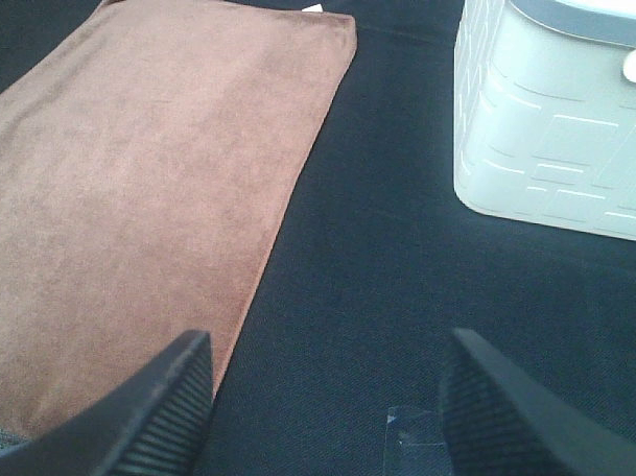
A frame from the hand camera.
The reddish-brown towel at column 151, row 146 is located 44.6 centimetres from the end effector's fingertips.
